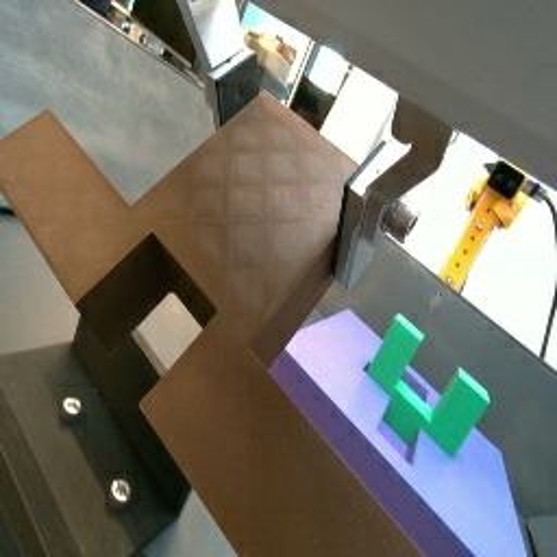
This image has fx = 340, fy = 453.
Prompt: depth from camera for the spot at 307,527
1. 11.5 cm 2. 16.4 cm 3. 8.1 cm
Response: 3.

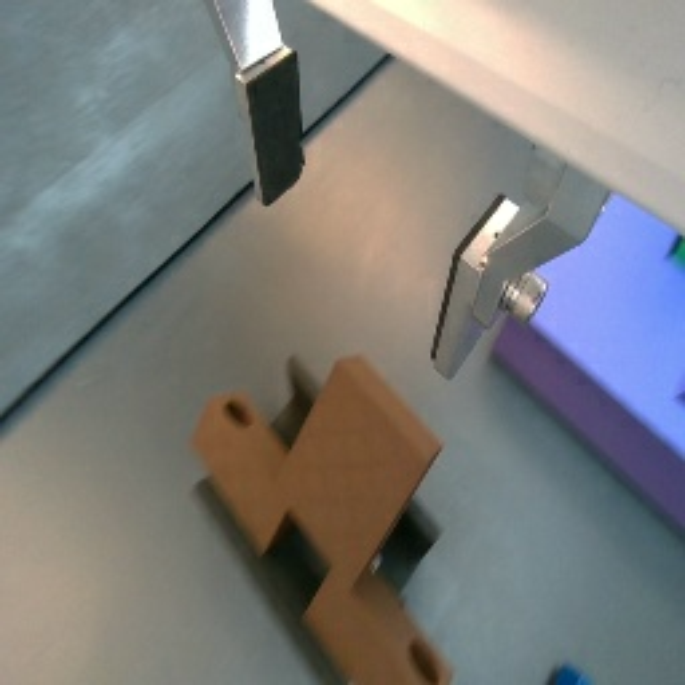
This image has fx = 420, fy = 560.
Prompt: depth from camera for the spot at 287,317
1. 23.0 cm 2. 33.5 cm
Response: 2.

